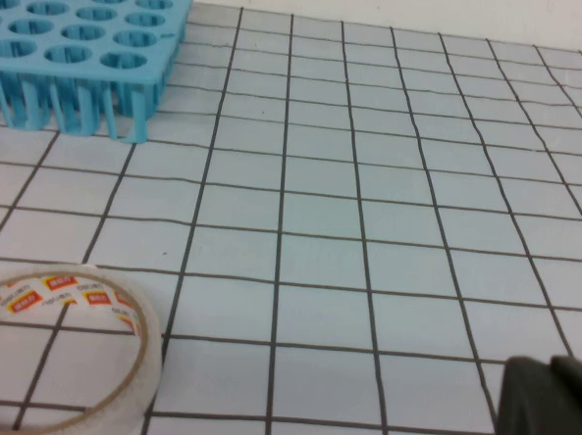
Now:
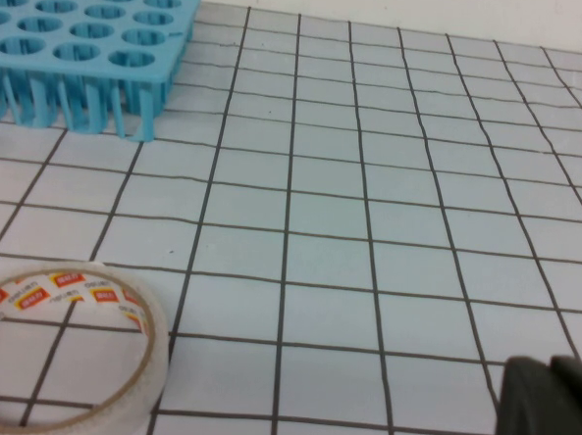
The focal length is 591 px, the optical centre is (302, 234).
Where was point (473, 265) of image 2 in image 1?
[466, 264]
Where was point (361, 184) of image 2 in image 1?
[354, 184]
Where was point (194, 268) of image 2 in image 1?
[188, 270]
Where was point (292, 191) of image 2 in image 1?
[286, 191]
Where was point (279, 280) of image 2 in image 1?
[272, 281]
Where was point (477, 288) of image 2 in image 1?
[470, 286]
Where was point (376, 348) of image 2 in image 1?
[370, 347]
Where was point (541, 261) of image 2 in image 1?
[534, 258]
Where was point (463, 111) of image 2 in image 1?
[456, 110]
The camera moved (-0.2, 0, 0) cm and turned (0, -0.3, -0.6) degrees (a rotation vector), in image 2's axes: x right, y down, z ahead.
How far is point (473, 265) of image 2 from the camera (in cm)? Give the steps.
In image 1: (466, 264)
Lens distortion: small
Without the rotation = (466, 264) rotated by (0, 0.3, 0.6) degrees = (469, 266)
Parallax in x = 469 − 473 = -4 px, too small to triangulate
Estimated depth ≈ 33.6 cm
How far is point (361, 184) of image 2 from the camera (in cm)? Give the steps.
In image 1: (354, 184)
Lens distortion: small
Without the rotation = (354, 184) rotated by (0, 0.3, 0.6) degrees = (358, 185)
Parallax in x = 358 − 361 = -3 px, too small to triangulate
Estimated depth ≈ 38.2 cm
